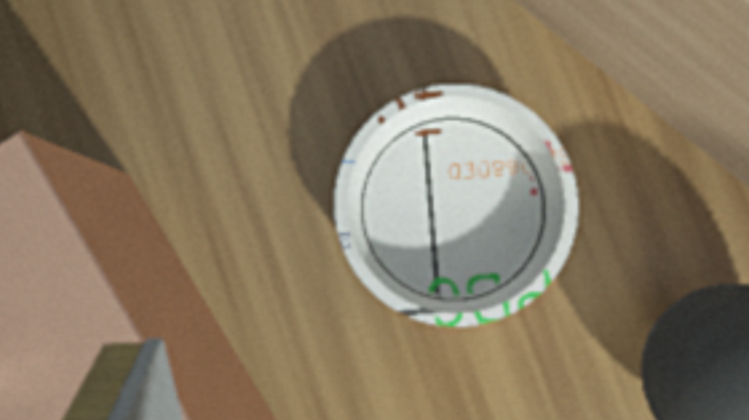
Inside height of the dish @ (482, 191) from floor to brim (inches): 0.5
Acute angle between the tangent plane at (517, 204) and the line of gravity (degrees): 90
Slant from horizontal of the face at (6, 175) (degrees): 0
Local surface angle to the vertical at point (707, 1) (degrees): 0
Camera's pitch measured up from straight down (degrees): 6
